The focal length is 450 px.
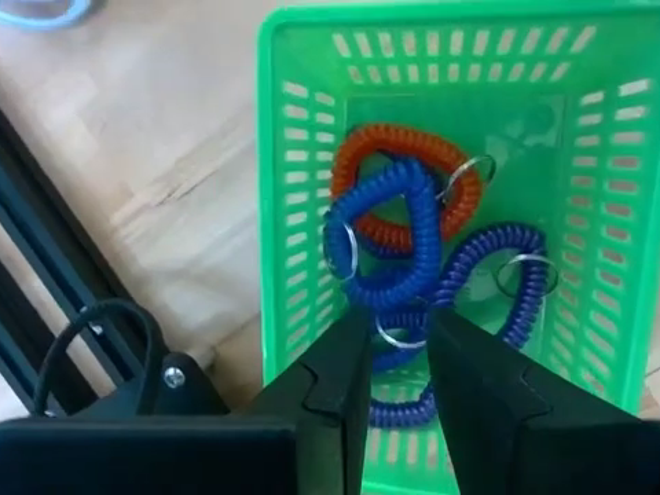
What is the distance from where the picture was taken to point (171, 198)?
20.9 cm

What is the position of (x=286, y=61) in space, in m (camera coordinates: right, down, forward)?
(-0.013, -0.055, 0.133)

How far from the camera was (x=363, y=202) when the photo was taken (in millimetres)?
153

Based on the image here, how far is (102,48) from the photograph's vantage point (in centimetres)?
20.3

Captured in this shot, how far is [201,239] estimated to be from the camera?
209 mm

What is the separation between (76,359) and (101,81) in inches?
5.46

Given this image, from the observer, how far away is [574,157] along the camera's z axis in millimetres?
156

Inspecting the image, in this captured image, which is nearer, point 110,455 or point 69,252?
point 110,455

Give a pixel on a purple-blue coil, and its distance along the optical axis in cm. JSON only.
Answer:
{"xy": [495, 268], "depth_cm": 17.4}

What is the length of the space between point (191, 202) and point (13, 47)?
11.1 centimetres

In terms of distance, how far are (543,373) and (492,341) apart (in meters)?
0.014

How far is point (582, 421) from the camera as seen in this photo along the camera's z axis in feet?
0.178

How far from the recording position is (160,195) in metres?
0.210

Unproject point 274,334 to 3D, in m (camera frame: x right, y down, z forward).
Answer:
(-0.018, 0.028, 0.144)

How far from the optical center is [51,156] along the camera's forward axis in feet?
0.722

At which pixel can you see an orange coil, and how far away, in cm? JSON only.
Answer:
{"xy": [391, 136], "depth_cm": 16.5}

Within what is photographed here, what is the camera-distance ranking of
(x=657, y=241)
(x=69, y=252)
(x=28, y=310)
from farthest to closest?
(x=28, y=310) → (x=69, y=252) → (x=657, y=241)

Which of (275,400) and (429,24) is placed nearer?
(275,400)
